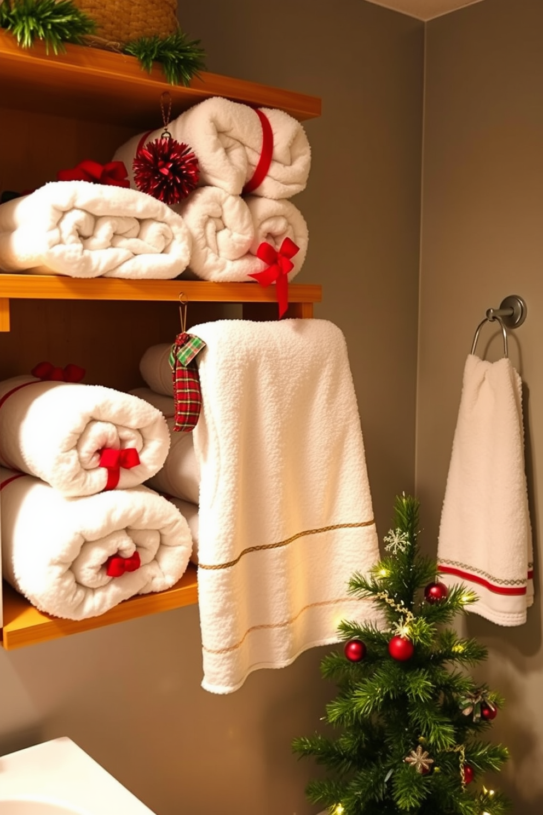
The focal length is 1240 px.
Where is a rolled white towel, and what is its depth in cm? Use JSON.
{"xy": [237, 147], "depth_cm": 160.7}
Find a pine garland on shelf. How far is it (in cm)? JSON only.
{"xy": [169, 55], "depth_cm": 152.5}
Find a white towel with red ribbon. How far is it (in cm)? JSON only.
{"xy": [489, 495], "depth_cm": 201.8}
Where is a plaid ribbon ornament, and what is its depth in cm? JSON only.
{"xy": [185, 380], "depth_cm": 154.5}
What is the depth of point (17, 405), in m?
1.537
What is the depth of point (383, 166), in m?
2.126
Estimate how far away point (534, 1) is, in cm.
196.9
